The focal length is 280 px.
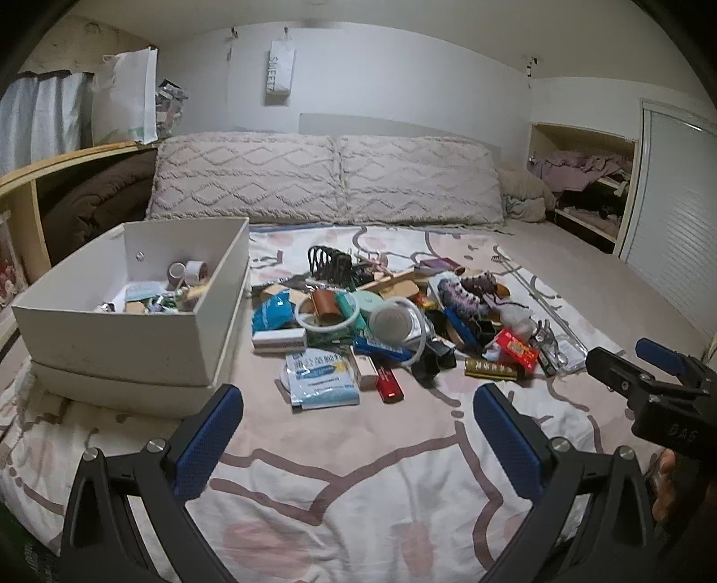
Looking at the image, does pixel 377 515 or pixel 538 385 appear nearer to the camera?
pixel 377 515

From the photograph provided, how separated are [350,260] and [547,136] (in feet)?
5.892

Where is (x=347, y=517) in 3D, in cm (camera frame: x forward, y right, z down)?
(15.8, -0.6, 15.3)

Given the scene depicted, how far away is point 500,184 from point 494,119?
0.530 metres

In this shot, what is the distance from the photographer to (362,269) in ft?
1.478

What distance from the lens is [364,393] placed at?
27.5cm

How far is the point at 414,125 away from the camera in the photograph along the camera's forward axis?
1.186 metres

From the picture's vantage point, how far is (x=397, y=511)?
0.163 metres

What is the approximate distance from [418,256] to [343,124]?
3.209 ft

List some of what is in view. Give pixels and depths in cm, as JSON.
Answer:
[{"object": "bed", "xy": [359, 471], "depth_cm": 19.5}, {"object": "open box", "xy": [135, 341], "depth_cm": 16.4}, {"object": "pale blue tissue pack", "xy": [323, 381], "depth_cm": 27.0}, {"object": "red lighter", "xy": [389, 385], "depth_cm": 27.7}]

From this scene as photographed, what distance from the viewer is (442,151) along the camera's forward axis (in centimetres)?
91.1

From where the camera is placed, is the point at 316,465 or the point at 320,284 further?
the point at 320,284

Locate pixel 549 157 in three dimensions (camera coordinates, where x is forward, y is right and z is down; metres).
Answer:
(1.149, 1.151, -0.890)

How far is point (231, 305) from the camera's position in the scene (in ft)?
0.958

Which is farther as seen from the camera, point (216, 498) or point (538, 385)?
point (538, 385)

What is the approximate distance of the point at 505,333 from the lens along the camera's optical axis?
33.2 cm

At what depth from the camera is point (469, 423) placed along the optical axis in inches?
9.38

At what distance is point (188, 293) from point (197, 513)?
0.264 meters
